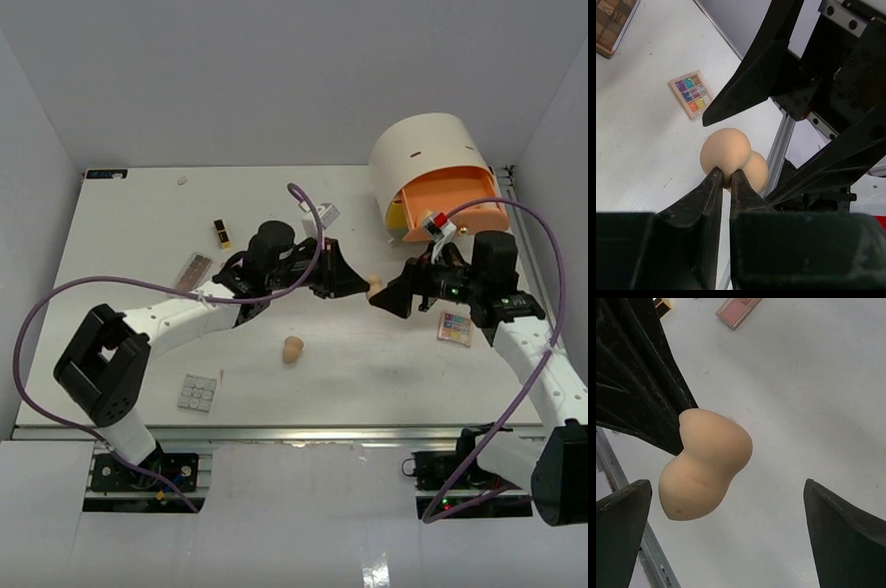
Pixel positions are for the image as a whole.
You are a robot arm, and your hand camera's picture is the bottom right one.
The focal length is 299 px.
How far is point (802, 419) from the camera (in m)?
0.34
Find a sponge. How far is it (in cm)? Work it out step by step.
Pixel: (705, 464)
Edge pixels: (689, 519), (721, 415)
Size in pixels = √((721 - 689)² + (519 - 415)²) = 109 px
Physical size ≈ 5.0 cm
Distance = focal length · physical size / size in pixels = 299 · 5.0 / 109 = 13.7 cm
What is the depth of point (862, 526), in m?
0.09
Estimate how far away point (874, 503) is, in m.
0.28
